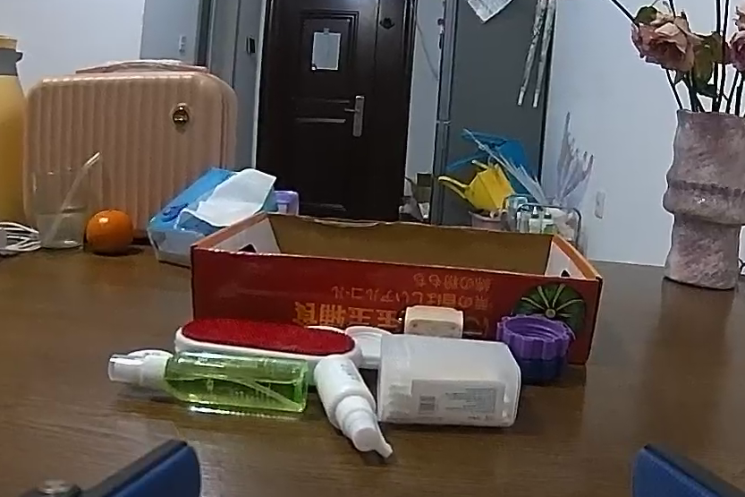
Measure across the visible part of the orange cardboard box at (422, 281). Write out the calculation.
Actual size: about 32.1 cm
Opposite edges: (191, 253), (598, 303)
Size in the image = sqrt((598 - 191)^2 + (303 - 253)^2) = 410 px
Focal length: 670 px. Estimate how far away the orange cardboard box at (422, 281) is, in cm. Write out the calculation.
Distance = focal length * actual size / size in the image = 670 * 32.1 / 410 = 52.5 cm
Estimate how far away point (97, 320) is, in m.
0.532
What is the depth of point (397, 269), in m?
0.501
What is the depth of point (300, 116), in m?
4.953
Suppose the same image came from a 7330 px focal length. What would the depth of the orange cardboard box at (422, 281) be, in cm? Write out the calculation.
Distance = focal length * actual size / size in the image = 7330 * 32.1 / 410 = 573.9 cm
